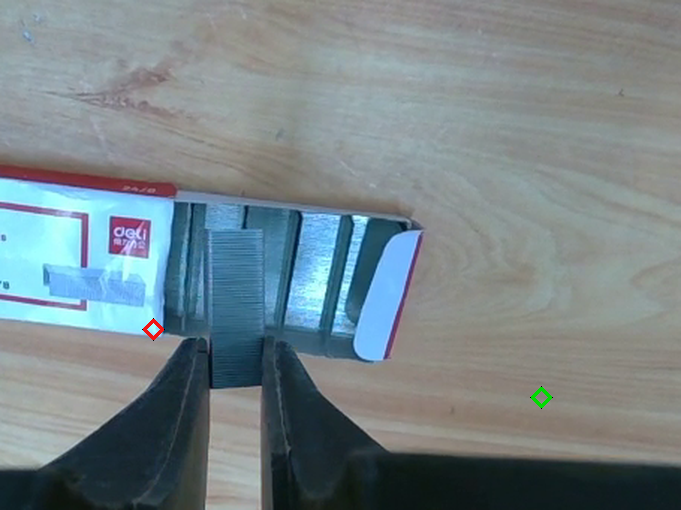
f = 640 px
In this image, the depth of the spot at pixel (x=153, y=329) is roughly 16 cm.
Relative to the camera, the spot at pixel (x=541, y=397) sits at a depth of 20 cm.
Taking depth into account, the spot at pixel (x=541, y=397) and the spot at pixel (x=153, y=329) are 11 cm apart.
